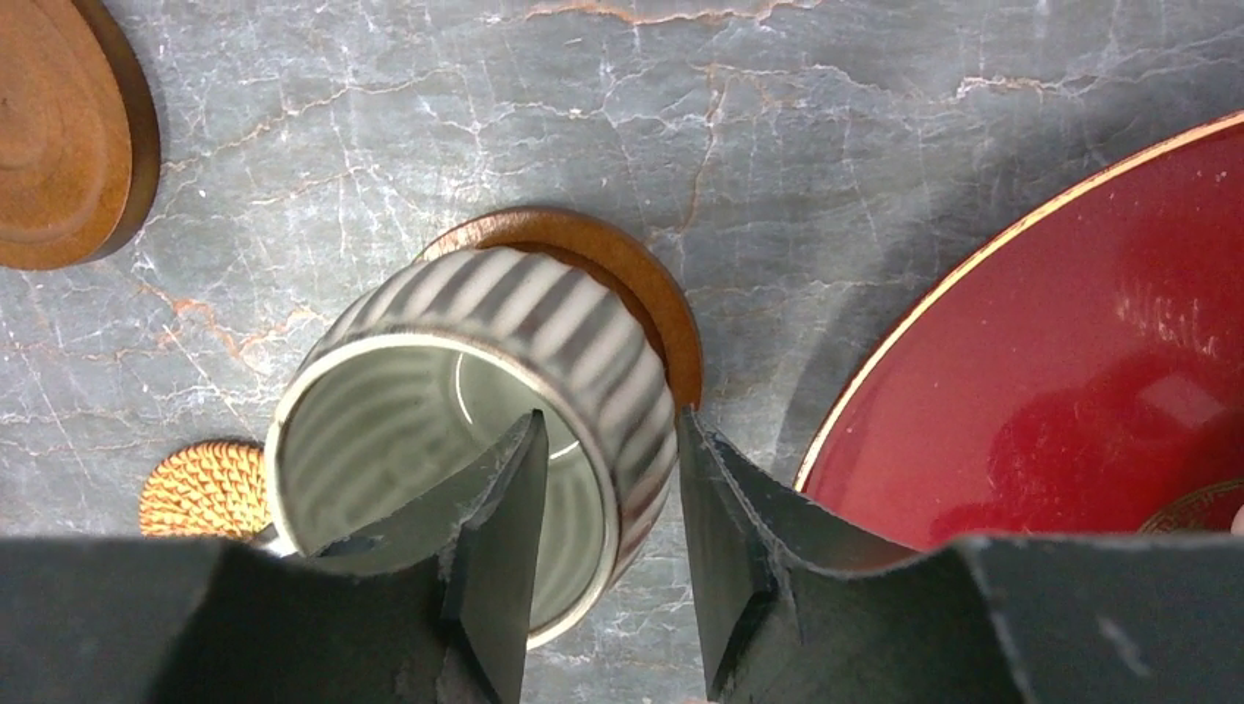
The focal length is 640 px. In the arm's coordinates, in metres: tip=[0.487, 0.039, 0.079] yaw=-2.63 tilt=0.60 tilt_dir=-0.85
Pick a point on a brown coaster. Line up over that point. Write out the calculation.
Brown coaster: at (79, 132)
Where the gripper would land: (611, 425)
Error right in the picture: about -0.187 m
Error up in the picture: about 0.069 m
Picture right, in the arm's axes = (cos(yaw), sin(yaw)) = (cos(-2.63), sin(-2.63)) = (-0.872, -0.490)
Picture up, in the arm's axes = (-sin(yaw), cos(yaw)) = (0.490, -0.872)
Move = error right * picture right + error up * picture up = -0.187 * (-0.872, -0.490) + 0.069 * (0.490, -0.872) = (0.197, 0.031) m
Target = tip + move = (0.487, 0.039) + (0.197, 0.031) = (0.684, 0.070) m
Distance to move = sqrt(0.197^2 + 0.031^2) = 0.199 m
Lined up before moving (within 0.02 m)? 0.199 >= 0.02, so no
